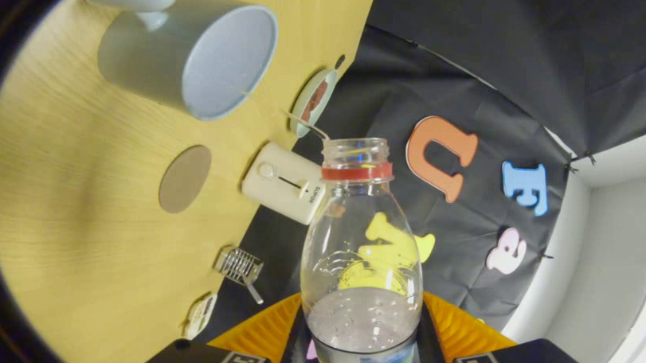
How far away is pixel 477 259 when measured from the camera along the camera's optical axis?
36.98 inches

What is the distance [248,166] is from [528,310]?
1869mm

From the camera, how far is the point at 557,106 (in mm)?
815

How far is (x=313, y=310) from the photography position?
0.338ft

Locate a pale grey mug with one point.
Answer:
[192,52]

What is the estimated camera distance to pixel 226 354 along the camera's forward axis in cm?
6.8

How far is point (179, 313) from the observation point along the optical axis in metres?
0.45

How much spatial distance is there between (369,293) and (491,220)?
1128 millimetres

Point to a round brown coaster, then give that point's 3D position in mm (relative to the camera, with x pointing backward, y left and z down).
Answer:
[185,179], at (-306, 180, -5)

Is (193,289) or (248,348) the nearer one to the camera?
(248,348)

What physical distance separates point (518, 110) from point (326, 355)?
1.39m

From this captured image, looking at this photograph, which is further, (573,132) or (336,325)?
(573,132)

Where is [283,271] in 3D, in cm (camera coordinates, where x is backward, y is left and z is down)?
(-81.1, 13.7, 33.8)

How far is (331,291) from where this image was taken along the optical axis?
0.323ft

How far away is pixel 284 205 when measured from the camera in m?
0.50

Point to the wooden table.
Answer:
[84, 232]

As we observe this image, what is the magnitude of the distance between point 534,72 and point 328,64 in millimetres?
893

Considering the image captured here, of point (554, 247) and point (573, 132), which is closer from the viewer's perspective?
point (573, 132)

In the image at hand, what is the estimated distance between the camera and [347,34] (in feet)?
1.94

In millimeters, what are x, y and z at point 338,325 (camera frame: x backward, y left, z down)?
(-95, -4, 70)

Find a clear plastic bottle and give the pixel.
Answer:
(363, 270)

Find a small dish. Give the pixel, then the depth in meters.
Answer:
(314, 100), 0.590 meters
